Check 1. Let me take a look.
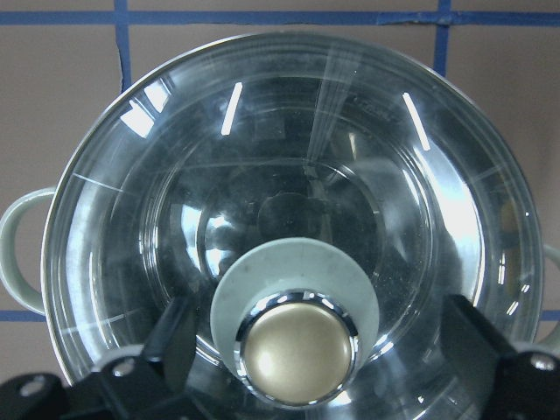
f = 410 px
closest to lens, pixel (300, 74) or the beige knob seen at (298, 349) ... the beige knob seen at (298, 349)
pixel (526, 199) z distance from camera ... 18.7 cm
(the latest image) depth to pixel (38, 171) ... 32.4 cm
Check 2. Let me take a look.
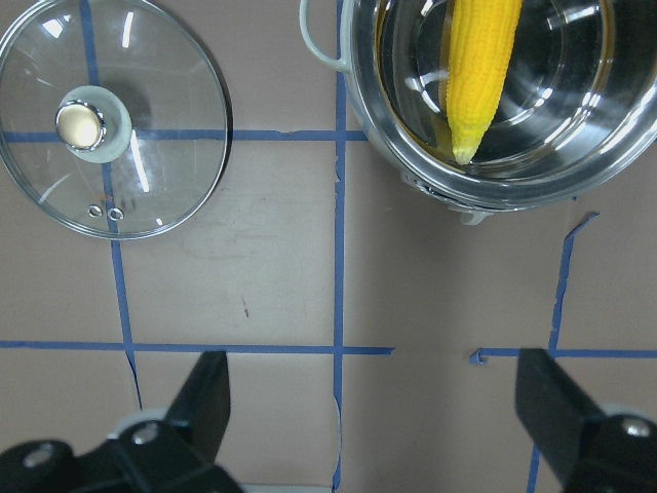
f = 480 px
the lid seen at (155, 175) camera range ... 48.8 cm
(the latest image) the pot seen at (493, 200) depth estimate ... 35.3 cm
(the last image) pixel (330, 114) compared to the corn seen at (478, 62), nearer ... the corn seen at (478, 62)
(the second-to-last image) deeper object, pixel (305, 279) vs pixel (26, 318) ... pixel (26, 318)
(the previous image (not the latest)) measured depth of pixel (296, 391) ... 14.0 cm
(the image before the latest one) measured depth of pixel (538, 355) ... 10.2 cm
